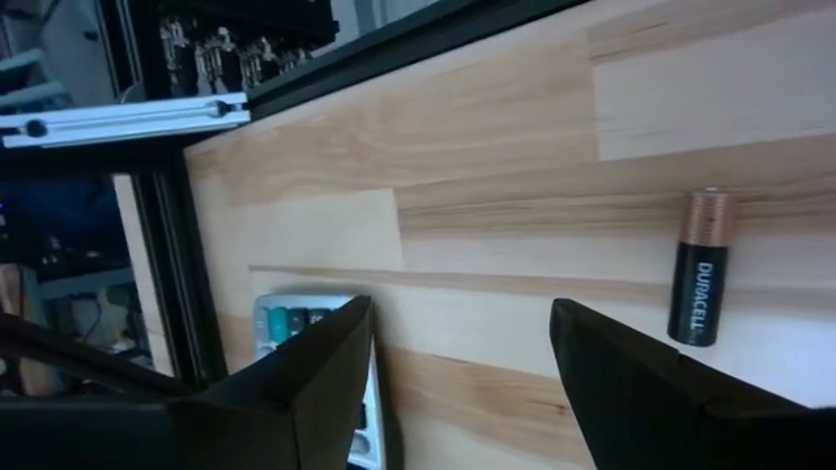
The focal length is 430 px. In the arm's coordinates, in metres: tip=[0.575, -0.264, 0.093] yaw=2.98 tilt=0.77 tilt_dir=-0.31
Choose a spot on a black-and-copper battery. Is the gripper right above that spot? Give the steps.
Black-and-copper battery: pixel (709, 204)
Where the gripper would land: (579, 258)
Gap right in the image ≈ 0.039 m
Gap up in the image ≈ 0.026 m
Image right, in the arm's axes = (cos(yaw), sin(yaw)) = (cos(2.98), sin(2.98)) = (-0.987, 0.161)
Image up, in the arm's axes = (-sin(yaw), cos(yaw)) = (-0.161, -0.987)
Move = gap right × image right + gap up × image up = 0.039 × (-0.987, 0.161) + 0.026 × (-0.161, -0.987) = (-0.043, -0.019) m
Goal = tip + move = (0.575, -0.264) + (-0.043, -0.019) = (0.532, -0.283) m
Distance to move = √((-0.043)² + (-0.019)²) = 0.047 m
Lined up (within 0.02 m)? 0.047 ≥ 0.02, so no
